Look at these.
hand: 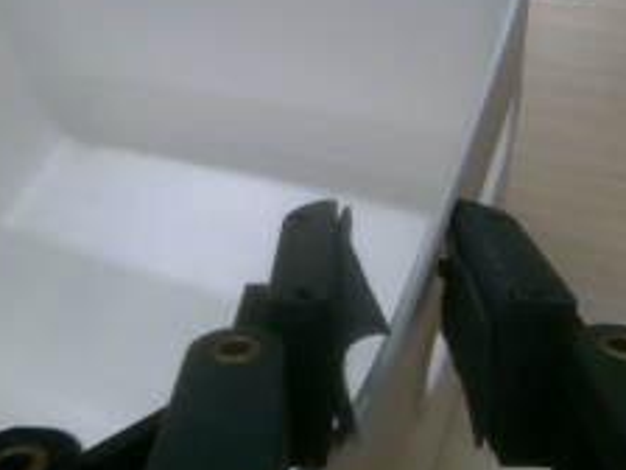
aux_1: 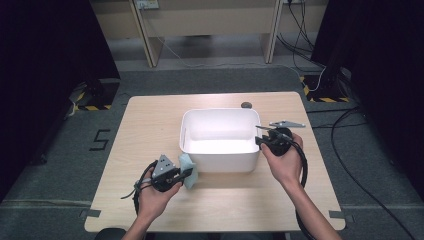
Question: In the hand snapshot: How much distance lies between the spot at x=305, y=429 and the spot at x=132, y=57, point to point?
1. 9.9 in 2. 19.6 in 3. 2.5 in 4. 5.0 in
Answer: 1.

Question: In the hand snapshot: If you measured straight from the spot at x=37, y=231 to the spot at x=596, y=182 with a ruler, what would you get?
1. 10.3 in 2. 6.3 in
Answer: 1.

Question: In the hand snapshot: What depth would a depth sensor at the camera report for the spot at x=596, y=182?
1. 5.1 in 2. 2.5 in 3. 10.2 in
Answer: 3.

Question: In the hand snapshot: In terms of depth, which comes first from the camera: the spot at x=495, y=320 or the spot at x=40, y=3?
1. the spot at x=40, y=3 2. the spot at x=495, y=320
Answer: 2.

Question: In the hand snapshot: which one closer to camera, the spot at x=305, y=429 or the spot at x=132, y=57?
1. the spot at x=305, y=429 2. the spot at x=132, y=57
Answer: 1.

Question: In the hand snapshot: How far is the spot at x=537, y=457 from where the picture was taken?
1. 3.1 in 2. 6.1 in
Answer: 1.

